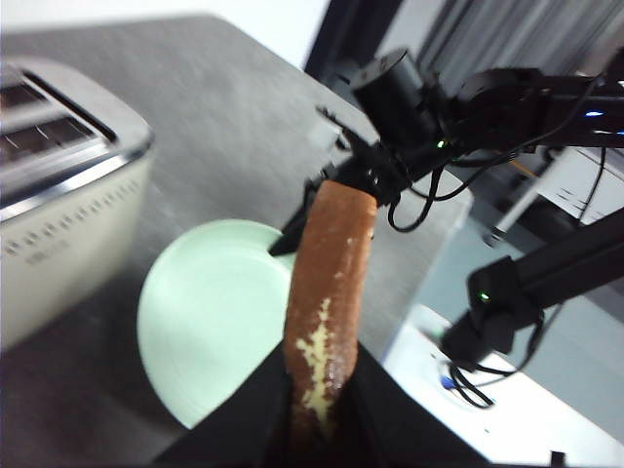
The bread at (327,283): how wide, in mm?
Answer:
Around 14 mm across.
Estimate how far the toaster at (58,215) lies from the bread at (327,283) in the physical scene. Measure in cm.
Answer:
They're about 29.9 cm apart.
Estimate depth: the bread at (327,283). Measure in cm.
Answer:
8.4 cm from the camera.
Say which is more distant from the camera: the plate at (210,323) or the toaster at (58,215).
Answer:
Farther: the plate
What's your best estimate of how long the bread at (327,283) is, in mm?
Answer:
53 mm.
